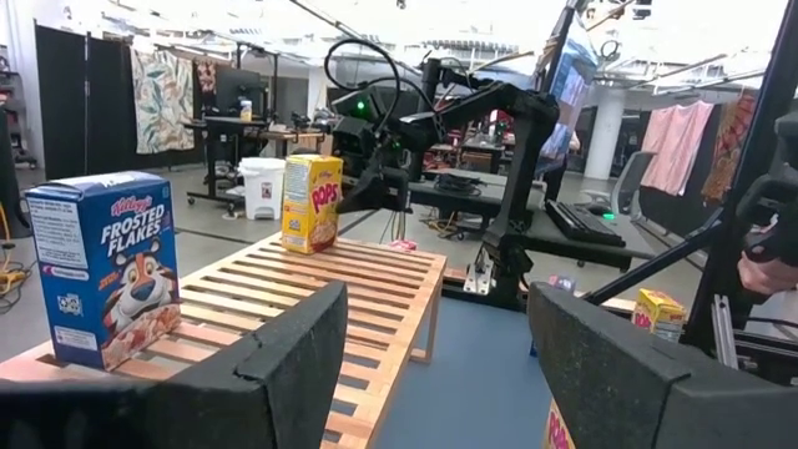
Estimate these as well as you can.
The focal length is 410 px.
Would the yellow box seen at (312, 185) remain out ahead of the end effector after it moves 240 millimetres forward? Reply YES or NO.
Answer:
YES
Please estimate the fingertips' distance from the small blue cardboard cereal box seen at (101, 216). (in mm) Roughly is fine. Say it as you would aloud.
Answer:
two hundred forty-six millimetres
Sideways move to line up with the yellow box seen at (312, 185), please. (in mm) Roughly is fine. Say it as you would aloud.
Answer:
one hundred twenty-three millimetres left
